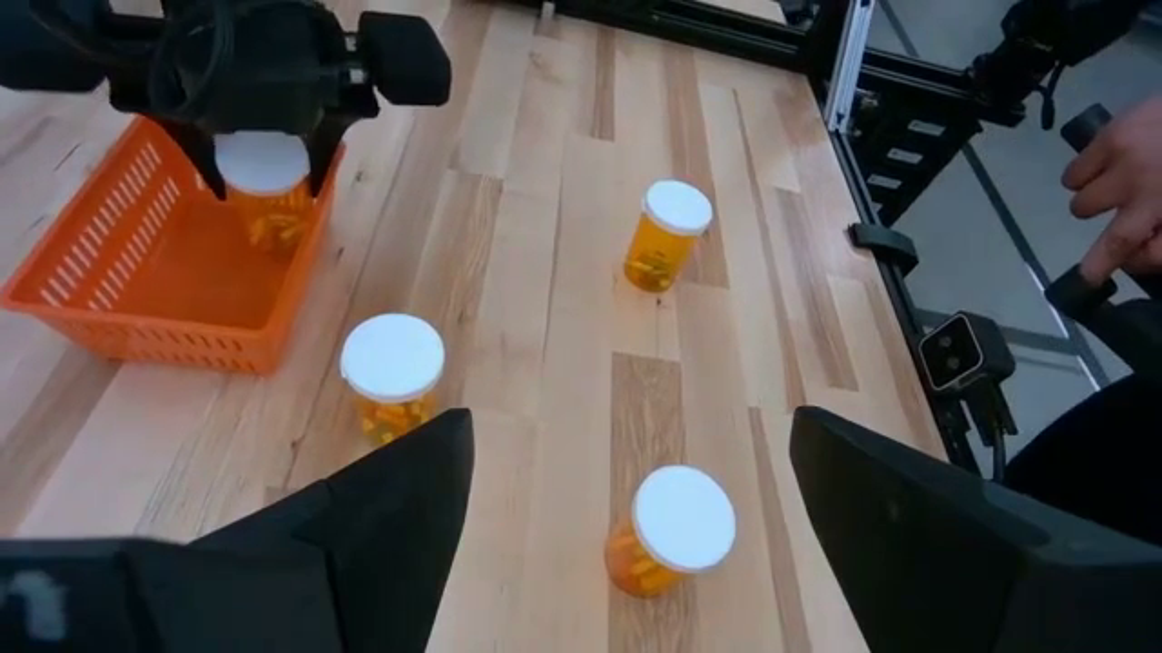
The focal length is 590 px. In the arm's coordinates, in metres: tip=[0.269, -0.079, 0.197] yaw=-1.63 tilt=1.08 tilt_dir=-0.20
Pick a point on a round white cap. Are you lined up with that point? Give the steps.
Round white cap: at (264, 160)
Going straight down, the gripper lands: below the image
Error right in the image ≈ -0.154 m
Error up in the image ≈ 0.210 m
Image right, in the arm's axes = (cos(yaw), sin(yaw)) = (cos(-1.63), sin(-1.63)) = (-0.059, -0.998)
Image up, in the arm's axes = (-sin(yaw), cos(yaw)) = (0.998, -0.059)
Move = error right × image right + error up × image up = -0.154 × (-0.059, -0.998) + 0.210 × (0.998, -0.059) = (0.219, 0.141) m
New position = tip + move = (0.269, -0.079) + (0.219, 0.141) = (0.488, 0.062) m
Length of the move = √(0.219² + 0.141²) = 0.260 m
Lined up (within 0.02 m)? 0.260 ≥ 0.02, so no
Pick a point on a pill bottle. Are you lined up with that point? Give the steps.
Pill bottle: at (676, 218)
Going straight down, the gripper lands: below the image
Error right in the image ≈ 0.079 m
Error up in the image ≈ 0.238 m
Image right, in the arm's axes = (cos(yaw), sin(yaw)) = (cos(-1.63), sin(-1.63)) = (-0.059, -0.998)
Image up, in the arm's axes = (-sin(yaw), cos(yaw)) = (0.998, -0.059)
Move = error right × image right + error up × image up = 0.079 × (-0.059, -0.998) + 0.238 × (0.998, -0.059) = (0.233, -0.093) m
New position = tip + move = (0.269, -0.079) + (0.233, -0.093) = (0.502, -0.172) m
Length of the move = √(0.233² + (-0.093)²) = 0.251 m
Lined up (within 0.02 m)? 0.251 ≥ 0.02, so no
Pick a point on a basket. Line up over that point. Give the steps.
Basket: at (142, 278)
Going straight down, the gripper lands: below the image
Error right in the image ≈ -0.219 m
Error up in the image ≈ 0.180 m
Image right, in the arm's axes = (cos(yaw), sin(yaw)) = (cos(-1.63), sin(-1.63)) = (-0.059, -0.998)
Image up, in the arm's axes = (-sin(yaw), cos(yaw)) = (0.998, -0.059)
Move = error right × image right + error up × image up = -0.219 × (-0.059, -0.998) + 0.180 × (0.998, -0.059) = (0.193, 0.208) m
New position = tip + move = (0.269, -0.079) + (0.193, 0.208) = (0.462, 0.129) m
Length of the move = √(0.193² + 0.208²) = 0.284 m
Lined up already (within 0.02 m)? 0.284 ≥ 0.02, so no
